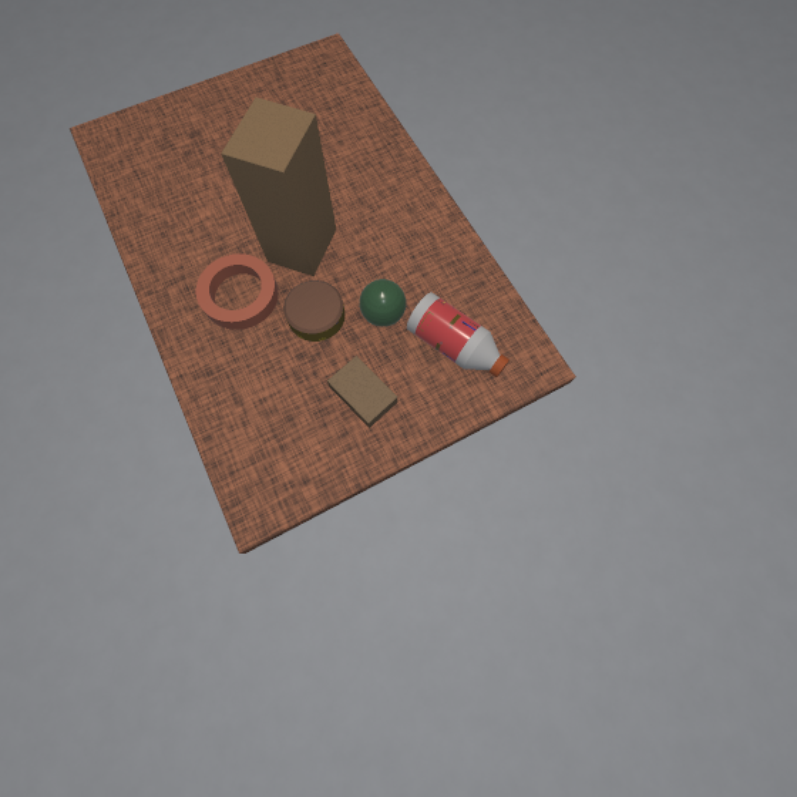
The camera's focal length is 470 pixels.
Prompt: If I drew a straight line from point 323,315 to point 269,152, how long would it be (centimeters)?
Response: 21.0cm

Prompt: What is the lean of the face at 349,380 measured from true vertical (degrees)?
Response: 90 deg

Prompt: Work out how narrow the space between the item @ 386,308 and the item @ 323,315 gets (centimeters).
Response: 2.3cm

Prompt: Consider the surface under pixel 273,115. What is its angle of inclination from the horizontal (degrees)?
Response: 0 deg

